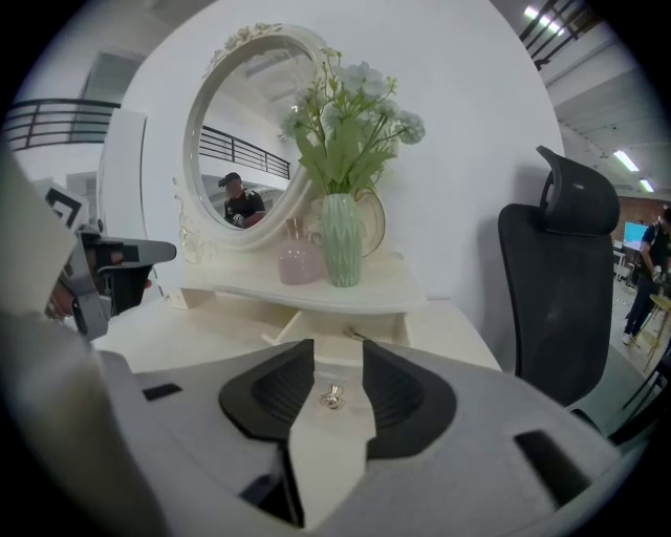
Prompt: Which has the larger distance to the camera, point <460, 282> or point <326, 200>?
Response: Point <460, 282>

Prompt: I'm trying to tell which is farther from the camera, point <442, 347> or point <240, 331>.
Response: Point <240, 331>

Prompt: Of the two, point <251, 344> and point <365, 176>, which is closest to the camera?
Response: Point <365, 176>

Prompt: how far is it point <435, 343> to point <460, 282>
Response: 17.4 cm

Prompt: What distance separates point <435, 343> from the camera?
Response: 21.1 cm

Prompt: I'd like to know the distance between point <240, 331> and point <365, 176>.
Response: 34.8 cm

